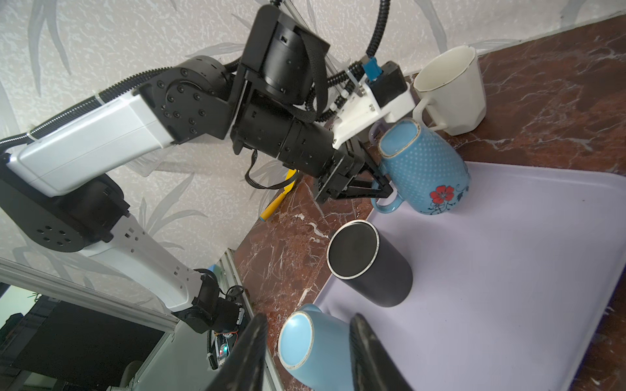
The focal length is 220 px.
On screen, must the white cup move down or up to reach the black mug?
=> down
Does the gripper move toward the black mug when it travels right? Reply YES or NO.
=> YES
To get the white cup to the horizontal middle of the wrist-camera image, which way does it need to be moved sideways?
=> left
